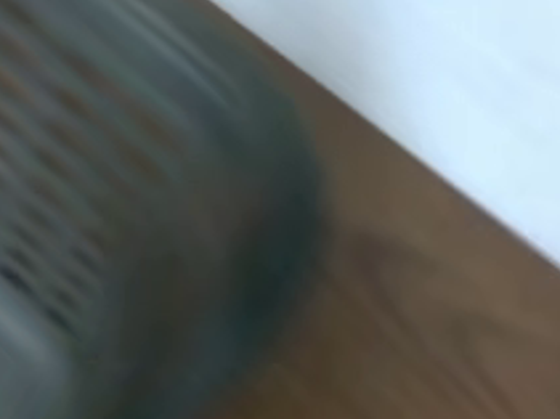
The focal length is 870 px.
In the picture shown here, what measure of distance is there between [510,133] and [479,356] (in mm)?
158

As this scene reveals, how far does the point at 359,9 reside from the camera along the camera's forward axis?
61.2 centimetres

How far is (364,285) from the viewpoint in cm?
60.8

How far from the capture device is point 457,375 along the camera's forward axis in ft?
1.960

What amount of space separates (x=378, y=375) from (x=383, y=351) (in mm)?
18

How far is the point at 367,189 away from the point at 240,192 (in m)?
0.358

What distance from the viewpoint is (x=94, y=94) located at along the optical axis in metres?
0.337

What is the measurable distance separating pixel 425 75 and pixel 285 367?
0.229 meters

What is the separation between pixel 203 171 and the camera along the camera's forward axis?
0.317 meters

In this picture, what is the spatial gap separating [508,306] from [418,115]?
15.6 cm

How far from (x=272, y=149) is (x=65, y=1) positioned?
0.317ft

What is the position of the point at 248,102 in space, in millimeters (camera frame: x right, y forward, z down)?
(-11, 302, -38)

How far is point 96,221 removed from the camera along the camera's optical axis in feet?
1.289

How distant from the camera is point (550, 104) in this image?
57.5cm

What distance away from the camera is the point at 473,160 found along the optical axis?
0.648 meters

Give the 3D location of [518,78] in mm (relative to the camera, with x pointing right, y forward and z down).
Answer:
(160, 575, -89)

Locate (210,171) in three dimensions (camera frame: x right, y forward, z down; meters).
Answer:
(-0.025, 0.314, -0.014)

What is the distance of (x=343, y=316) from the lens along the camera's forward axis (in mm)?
590
